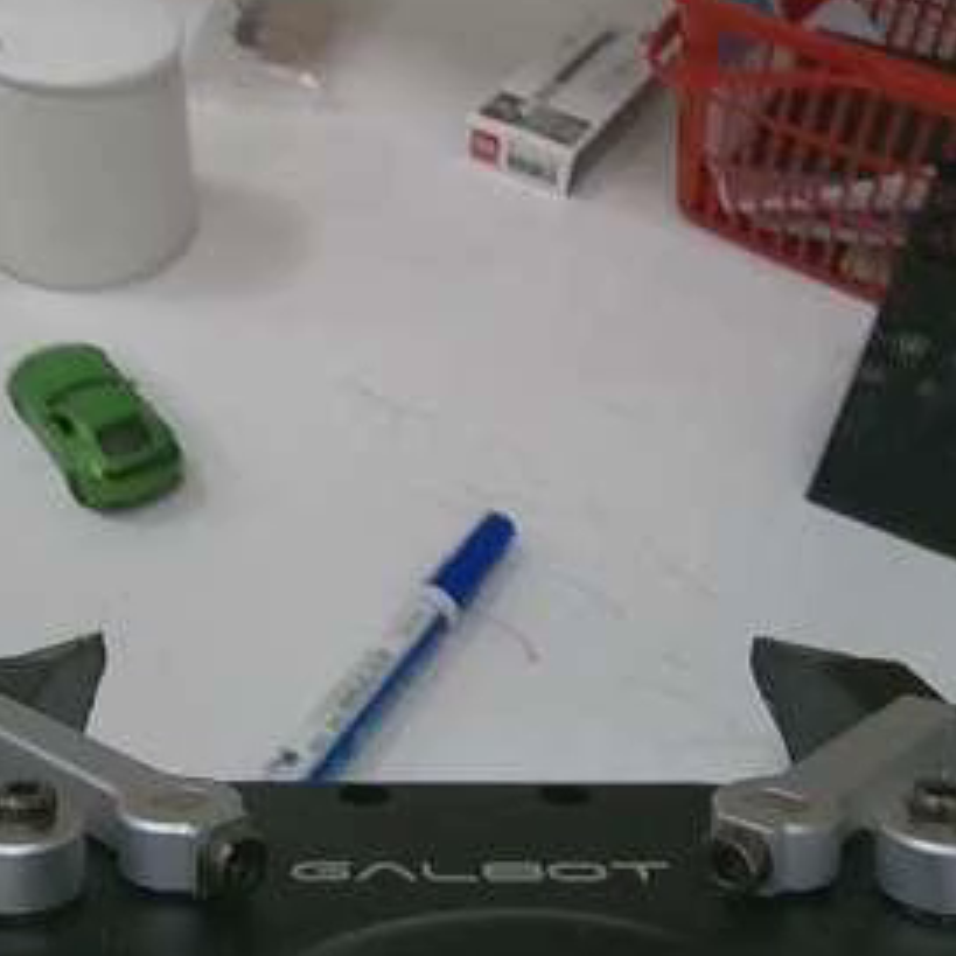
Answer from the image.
Planning a pinch grasp: is the toy car narrower than the 9.4 cm finger gap? yes
Of the blue pen and the mug, which lies nearer to the camera? blue pen
